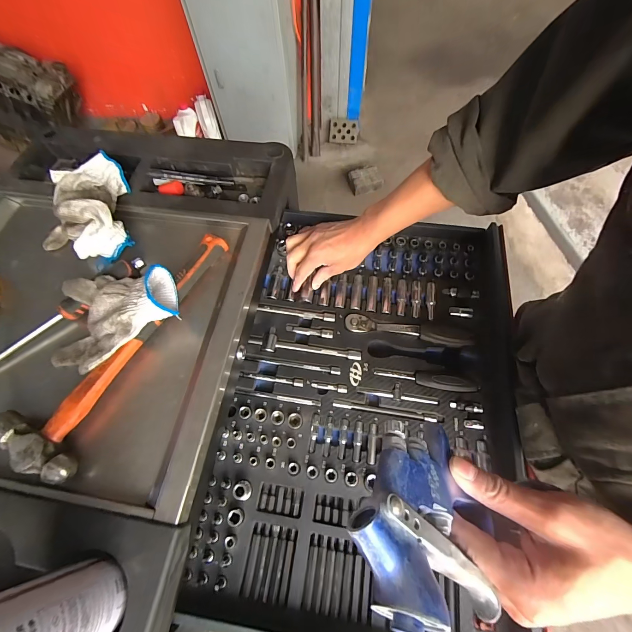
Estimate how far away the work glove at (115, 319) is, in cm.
37.0
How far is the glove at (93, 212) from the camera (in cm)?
44.2
